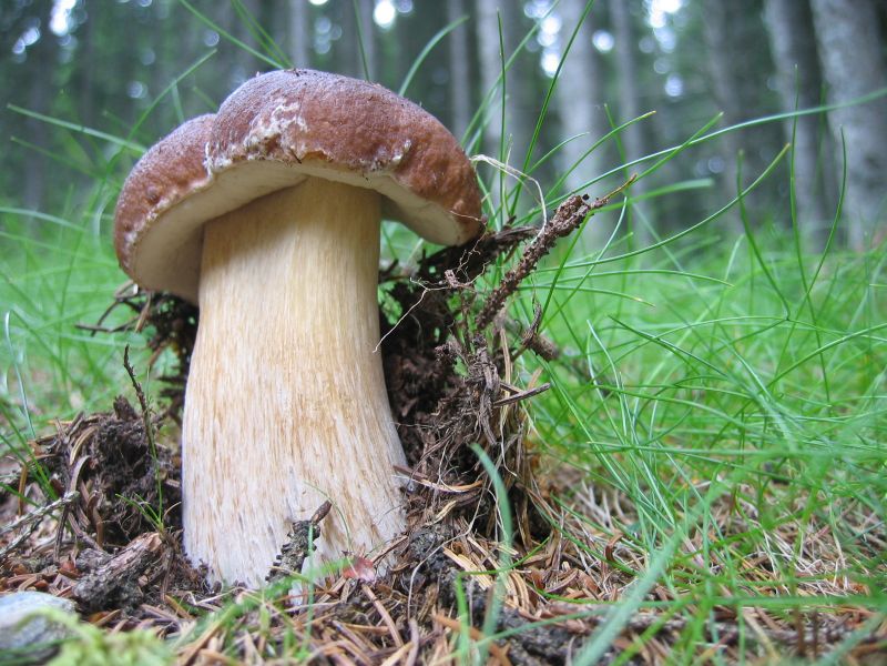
Question: For the mushroom cap at (284,157) and point (682,425), which is farther from the camera?
A: point (682,425)
B: the mushroom cap at (284,157)
Answer: A

Question: How far away from the viewer does point (297,446) sit?
A: 0.060 metres
B: 0.108 metres
C: 0.193 metres
D: 0.034 metres
Answer: C

Question: Compute the norm of the vector from point (297,446) to the mushroom cap at (284,157).
A: 0.170 metres
B: 0.369 metres
C: 0.078 metres
D: 0.036 metres
Answer: C

